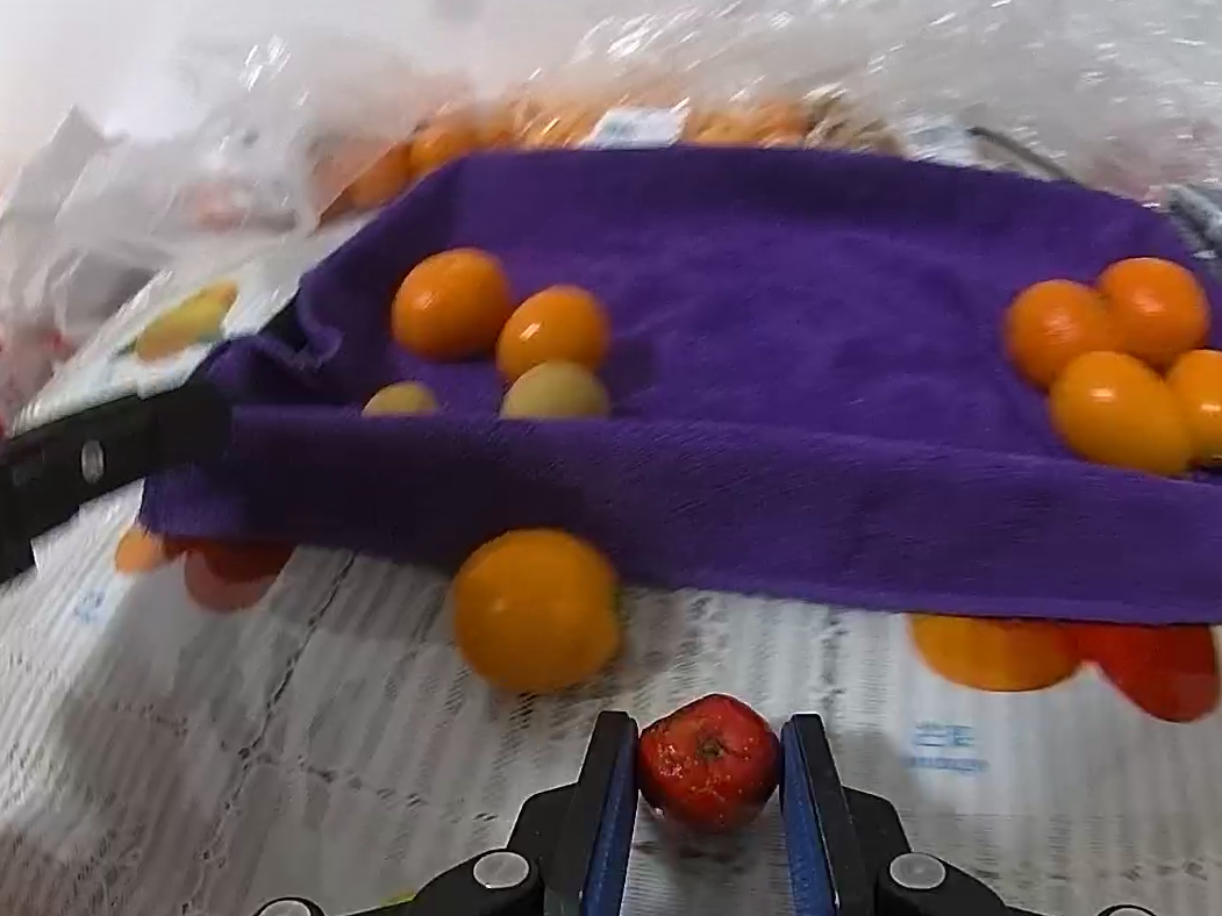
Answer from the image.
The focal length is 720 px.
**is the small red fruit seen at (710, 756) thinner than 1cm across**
no

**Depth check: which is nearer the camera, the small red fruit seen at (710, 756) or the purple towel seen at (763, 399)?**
the small red fruit

